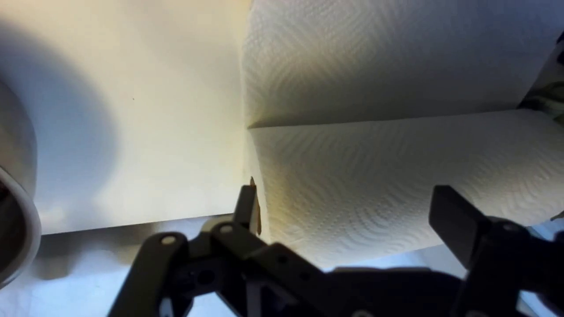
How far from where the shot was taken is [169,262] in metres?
0.10

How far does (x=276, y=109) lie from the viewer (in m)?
0.26

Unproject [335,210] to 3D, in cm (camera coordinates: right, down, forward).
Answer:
(3.5, 3.4, 22.1)

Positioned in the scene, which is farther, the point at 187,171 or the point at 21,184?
the point at 187,171

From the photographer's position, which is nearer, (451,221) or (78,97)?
(451,221)

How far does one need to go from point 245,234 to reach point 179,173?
17.8cm

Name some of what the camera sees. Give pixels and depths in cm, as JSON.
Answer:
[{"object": "embossed roll", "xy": [374, 176], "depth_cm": 23.2}]

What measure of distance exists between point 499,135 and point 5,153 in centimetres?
33.3

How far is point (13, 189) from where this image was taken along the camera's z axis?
0.466 ft

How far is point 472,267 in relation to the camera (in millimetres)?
89

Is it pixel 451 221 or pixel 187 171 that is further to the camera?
pixel 187 171

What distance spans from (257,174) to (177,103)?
0.08 m

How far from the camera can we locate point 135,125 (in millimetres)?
230

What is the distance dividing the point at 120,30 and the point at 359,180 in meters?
0.18

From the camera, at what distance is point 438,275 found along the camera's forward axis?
0.312ft

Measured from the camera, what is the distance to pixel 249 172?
0.870 feet

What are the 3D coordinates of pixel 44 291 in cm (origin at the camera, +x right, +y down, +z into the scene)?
(-19.3, 10.6, 26.2)

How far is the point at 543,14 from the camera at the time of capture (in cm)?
26.7
